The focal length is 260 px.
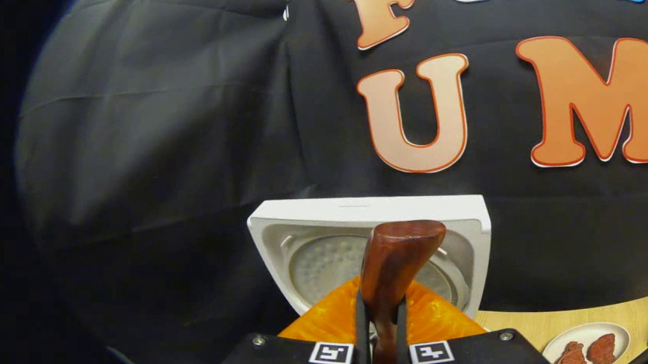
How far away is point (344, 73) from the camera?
29.28 inches

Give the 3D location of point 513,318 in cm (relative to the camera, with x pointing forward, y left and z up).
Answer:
(36.9, -40.8, -38.7)

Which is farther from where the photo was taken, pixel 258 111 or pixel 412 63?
pixel 258 111

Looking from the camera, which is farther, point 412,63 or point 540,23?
point 412,63

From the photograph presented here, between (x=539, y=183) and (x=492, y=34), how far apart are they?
0.403 m

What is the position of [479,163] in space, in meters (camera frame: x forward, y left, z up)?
(0.480, -0.347, 0.045)

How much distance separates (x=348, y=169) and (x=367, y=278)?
733 millimetres

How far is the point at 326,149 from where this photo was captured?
0.879 m

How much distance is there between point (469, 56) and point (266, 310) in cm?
101.6

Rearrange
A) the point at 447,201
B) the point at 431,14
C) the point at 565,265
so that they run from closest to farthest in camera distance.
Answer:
the point at 447,201 < the point at 565,265 < the point at 431,14

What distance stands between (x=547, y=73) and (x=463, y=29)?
0.789 feet

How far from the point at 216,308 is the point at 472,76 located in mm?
992

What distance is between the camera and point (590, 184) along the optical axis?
285 millimetres

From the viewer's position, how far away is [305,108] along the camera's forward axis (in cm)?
92.0

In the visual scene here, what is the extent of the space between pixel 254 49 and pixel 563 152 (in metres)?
1.047

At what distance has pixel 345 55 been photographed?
2.380 feet

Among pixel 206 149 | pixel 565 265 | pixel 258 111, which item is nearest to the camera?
pixel 565 265

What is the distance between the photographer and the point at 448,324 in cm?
8.2

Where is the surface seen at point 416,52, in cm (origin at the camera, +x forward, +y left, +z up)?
(53.1, -22.4, 38.4)

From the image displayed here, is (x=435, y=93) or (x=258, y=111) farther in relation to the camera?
(x=258, y=111)

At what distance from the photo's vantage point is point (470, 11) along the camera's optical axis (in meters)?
0.383

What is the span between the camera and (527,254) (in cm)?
42.3

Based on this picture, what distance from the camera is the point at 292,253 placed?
9.87 inches
